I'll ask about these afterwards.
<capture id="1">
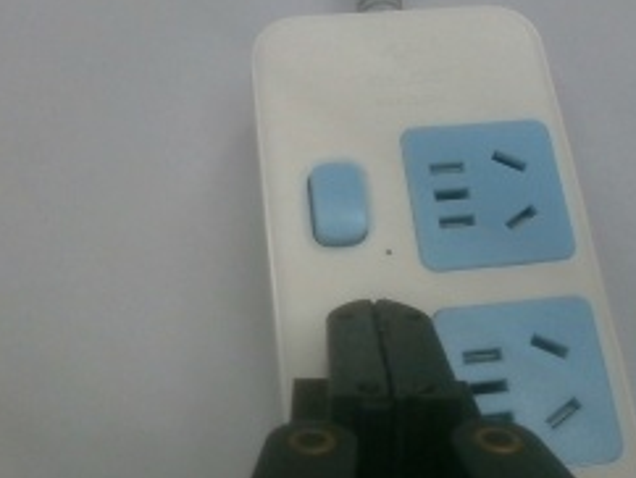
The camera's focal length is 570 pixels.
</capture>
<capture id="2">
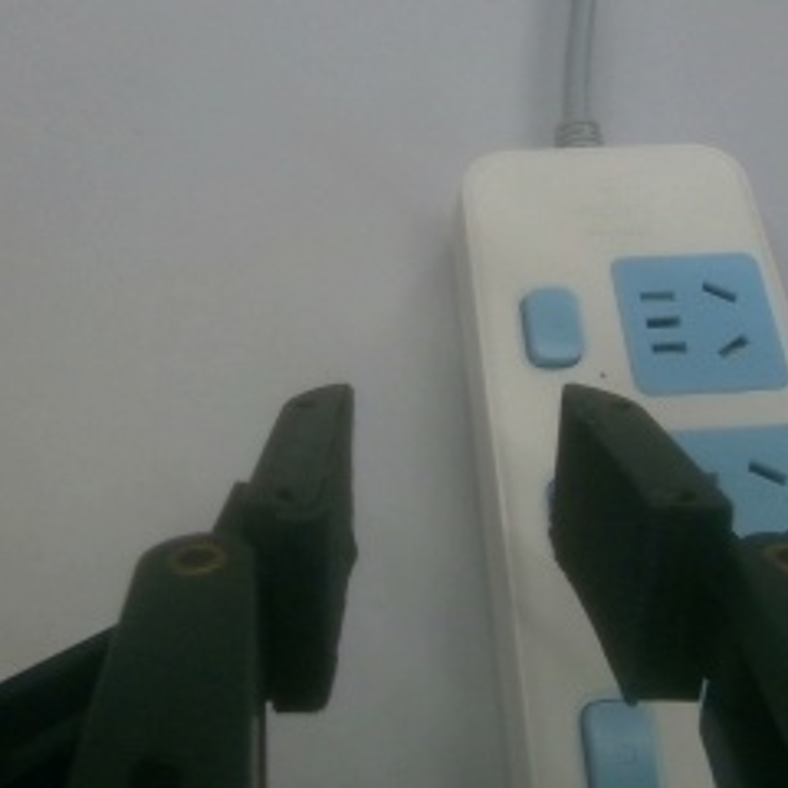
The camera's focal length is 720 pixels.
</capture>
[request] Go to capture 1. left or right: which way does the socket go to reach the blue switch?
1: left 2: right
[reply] 1
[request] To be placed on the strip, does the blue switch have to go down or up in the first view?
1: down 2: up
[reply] 2
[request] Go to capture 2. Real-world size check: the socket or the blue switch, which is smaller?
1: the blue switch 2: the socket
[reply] 1
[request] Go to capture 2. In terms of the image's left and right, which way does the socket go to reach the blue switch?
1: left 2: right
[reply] 1
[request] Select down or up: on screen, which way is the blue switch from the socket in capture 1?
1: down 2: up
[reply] 2
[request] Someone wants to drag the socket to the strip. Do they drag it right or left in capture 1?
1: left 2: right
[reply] 1
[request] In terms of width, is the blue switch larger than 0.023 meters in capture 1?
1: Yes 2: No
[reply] 2
